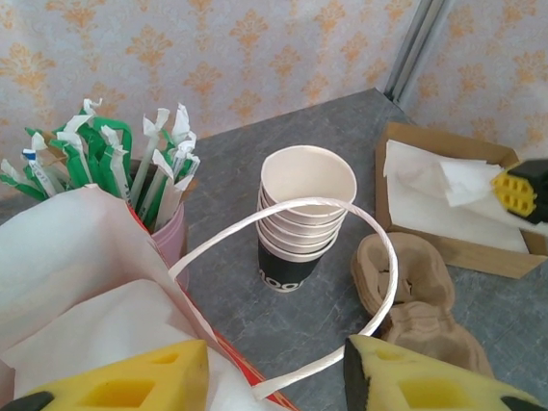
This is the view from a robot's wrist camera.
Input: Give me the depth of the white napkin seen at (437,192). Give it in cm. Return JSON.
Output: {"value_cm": 56.0}
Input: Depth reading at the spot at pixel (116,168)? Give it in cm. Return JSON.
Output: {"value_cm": 29.9}
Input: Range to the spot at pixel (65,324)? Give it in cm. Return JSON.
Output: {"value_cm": 23.8}
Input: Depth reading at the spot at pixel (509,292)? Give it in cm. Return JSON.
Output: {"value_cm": 51.2}
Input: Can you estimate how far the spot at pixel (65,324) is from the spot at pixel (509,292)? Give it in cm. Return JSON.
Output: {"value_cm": 53.2}
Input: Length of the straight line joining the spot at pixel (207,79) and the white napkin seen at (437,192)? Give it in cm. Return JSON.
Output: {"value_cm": 37.7}
